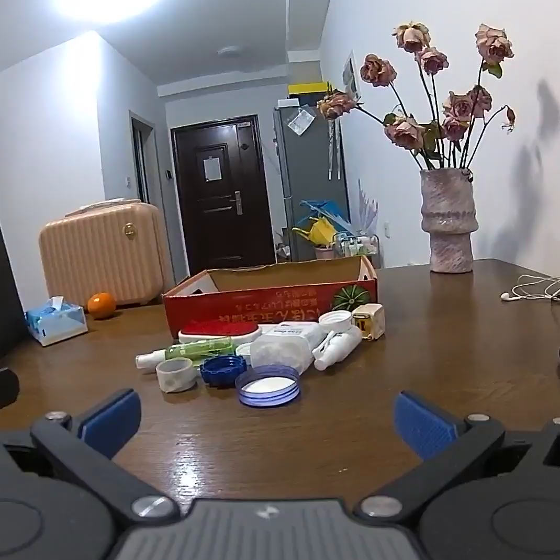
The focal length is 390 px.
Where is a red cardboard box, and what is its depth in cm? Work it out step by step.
Location: (278, 292)
Edges: (164, 307), (376, 281)
Span in pixels = sqrt((376 - 164)**2 + (307 - 281)**2) = 214 px
Physical span ~ 32.7 cm
Depth = focal length * physical span / span in pixels = 390 * 32.7 / 214 = 59.6 cm
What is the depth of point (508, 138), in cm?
77.8
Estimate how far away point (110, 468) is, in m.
0.069
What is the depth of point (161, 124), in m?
4.632
